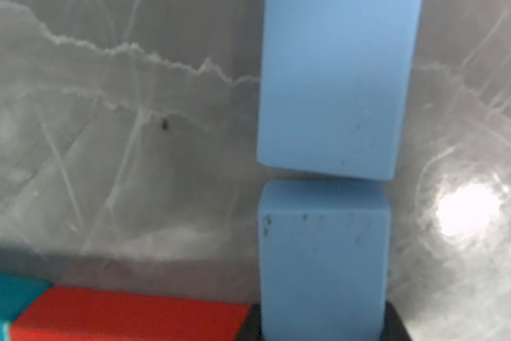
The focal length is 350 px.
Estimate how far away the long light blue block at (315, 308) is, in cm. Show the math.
Real size ≈ 2.8 cm
Opposite edges: (262, 308), (384, 308)
Size in the image = 384 - 262 = 122 px
Depth = focal length × real size / size in the image = 350 × 2.8 / 122 = 8.0 cm
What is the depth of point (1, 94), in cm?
8.8
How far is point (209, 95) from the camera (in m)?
0.085
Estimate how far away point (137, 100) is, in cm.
8.7
